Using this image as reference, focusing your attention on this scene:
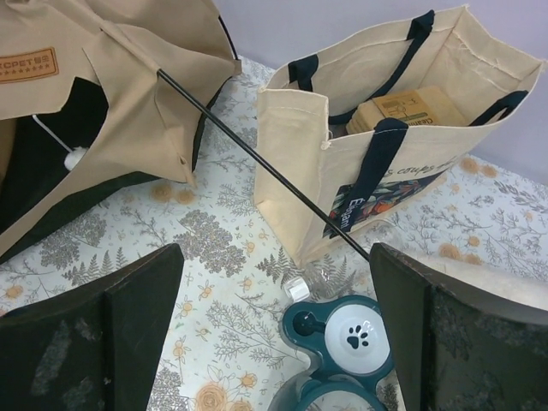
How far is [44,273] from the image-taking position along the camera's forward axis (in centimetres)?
49.0

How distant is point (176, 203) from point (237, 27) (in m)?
0.389

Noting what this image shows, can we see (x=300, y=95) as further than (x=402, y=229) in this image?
No

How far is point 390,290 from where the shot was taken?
0.402 feet

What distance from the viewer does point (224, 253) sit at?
528 mm

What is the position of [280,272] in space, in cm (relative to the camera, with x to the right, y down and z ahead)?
(0.5, 9.9, 52.2)

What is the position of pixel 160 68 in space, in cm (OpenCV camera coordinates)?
(-11.9, -14.3, 34.0)

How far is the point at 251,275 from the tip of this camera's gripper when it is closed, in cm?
37.8

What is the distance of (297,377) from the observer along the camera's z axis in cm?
44.0

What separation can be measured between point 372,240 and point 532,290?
0.730ft

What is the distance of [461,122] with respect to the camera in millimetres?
486

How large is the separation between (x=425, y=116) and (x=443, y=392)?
472 mm

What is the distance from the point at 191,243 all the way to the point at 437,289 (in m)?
0.477

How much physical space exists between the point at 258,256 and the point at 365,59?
1.062 feet

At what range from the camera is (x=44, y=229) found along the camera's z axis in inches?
19.36

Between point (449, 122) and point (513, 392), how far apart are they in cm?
49.5

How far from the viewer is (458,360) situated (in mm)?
77

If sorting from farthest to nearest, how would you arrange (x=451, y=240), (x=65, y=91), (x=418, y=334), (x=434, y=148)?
(x=451, y=240) → (x=434, y=148) → (x=65, y=91) → (x=418, y=334)

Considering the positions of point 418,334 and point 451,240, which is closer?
point 418,334

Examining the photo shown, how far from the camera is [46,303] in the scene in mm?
82

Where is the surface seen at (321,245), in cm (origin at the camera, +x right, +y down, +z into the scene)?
(6.6, 5.4, 50.3)

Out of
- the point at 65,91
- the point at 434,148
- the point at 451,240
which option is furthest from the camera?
the point at 451,240

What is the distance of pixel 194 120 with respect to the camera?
432mm

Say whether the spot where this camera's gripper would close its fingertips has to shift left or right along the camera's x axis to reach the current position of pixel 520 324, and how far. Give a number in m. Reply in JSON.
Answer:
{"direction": "right", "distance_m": 0.044}

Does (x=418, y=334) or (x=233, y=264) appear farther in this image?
(x=233, y=264)

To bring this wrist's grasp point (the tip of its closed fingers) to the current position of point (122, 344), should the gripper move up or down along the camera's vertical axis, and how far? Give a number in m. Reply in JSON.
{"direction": "down", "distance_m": 0.019}

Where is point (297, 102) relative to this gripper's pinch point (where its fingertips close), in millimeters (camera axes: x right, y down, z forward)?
(23, -133, 206)
